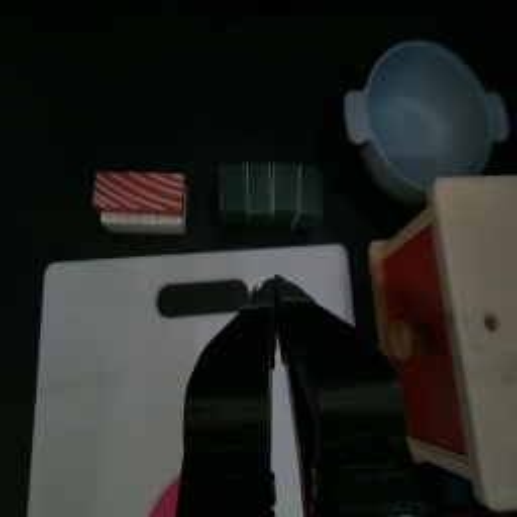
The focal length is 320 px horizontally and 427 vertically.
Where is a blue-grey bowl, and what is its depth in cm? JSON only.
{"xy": [427, 118], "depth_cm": 35.4}
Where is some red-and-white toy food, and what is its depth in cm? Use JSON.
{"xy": [138, 196], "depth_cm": 28.7}
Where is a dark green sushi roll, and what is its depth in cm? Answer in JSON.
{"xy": [269, 190], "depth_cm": 28.4}
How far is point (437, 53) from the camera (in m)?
0.326
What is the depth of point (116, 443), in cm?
26.5
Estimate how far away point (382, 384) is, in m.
0.072
